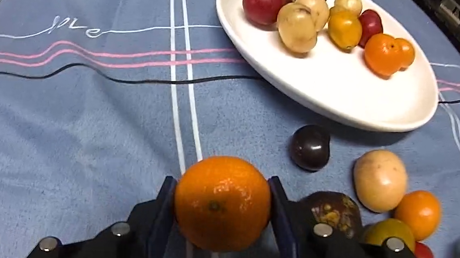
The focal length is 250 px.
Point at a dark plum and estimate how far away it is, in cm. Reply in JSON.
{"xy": [309, 147], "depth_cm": 15.6}
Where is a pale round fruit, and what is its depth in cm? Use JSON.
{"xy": [379, 180], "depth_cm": 14.0}
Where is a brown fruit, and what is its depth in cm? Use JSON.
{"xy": [334, 213], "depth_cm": 12.6}
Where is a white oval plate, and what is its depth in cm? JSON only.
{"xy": [377, 104], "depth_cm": 20.5}
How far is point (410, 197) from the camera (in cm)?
13.2
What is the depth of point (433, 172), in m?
0.170
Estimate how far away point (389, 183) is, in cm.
13.7
